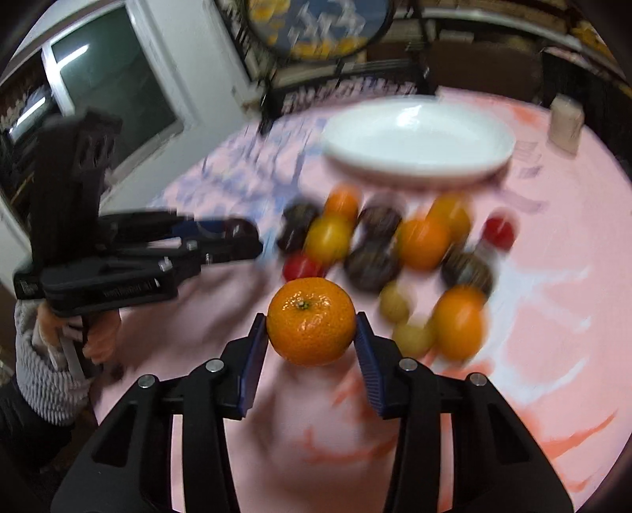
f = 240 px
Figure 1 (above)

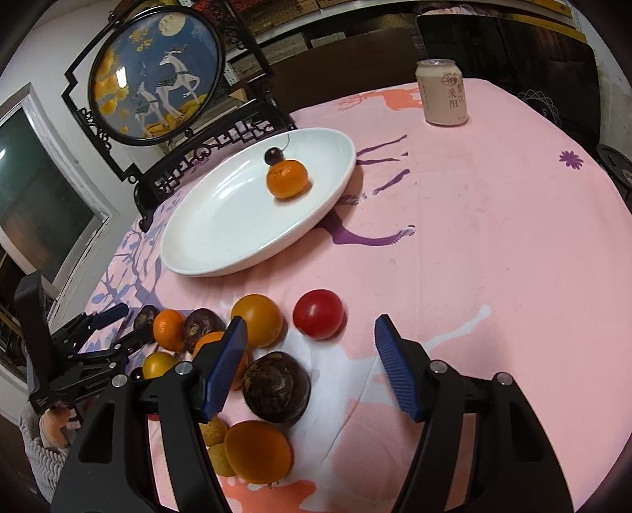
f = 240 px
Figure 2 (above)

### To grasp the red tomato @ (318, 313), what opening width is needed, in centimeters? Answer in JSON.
{"result_cm": 3.2}

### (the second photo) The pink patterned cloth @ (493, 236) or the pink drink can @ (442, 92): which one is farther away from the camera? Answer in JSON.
{"result": "pink drink can"}

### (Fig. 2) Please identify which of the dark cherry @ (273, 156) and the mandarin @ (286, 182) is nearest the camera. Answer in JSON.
{"result": "mandarin"}

